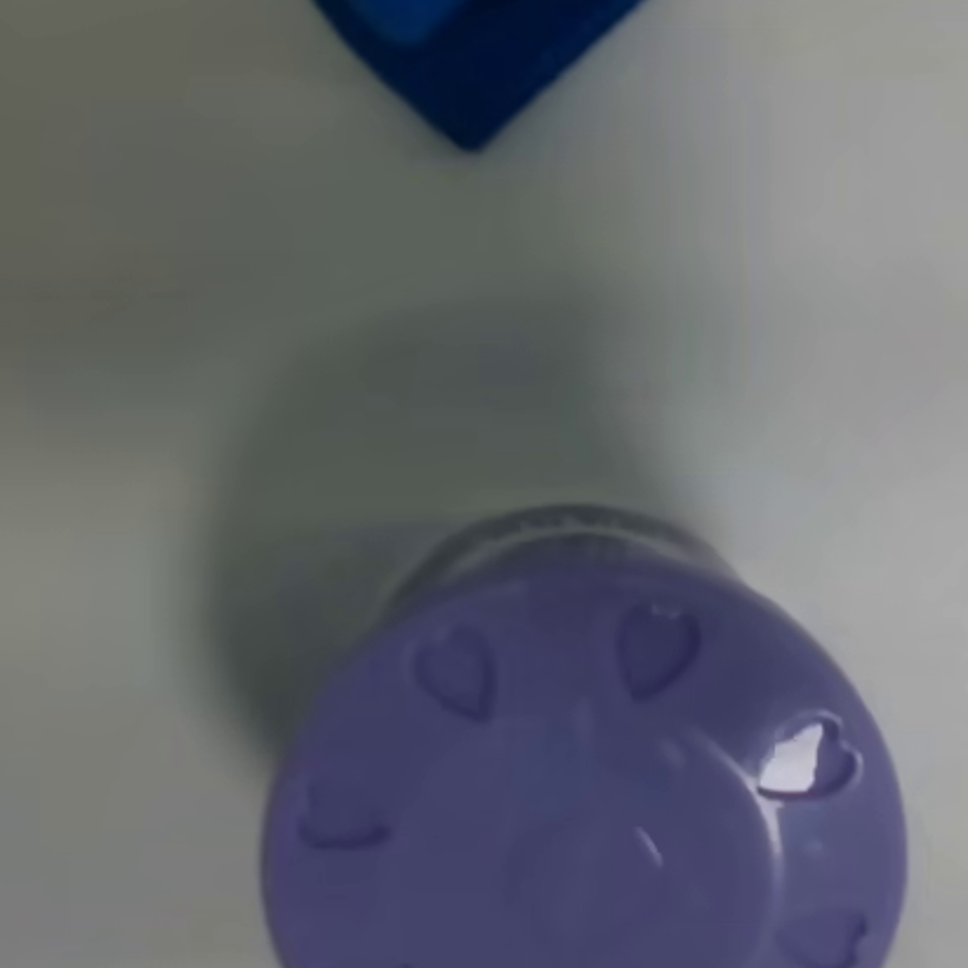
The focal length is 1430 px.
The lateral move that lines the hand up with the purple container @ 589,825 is 0.3 inches to the right.
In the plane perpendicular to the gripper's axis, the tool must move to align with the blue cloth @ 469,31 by 0.1 inches to the left and 2.4 inches up.
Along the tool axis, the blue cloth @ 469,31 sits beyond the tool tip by 3.7 inches.
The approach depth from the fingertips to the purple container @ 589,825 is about 1.3 inches.
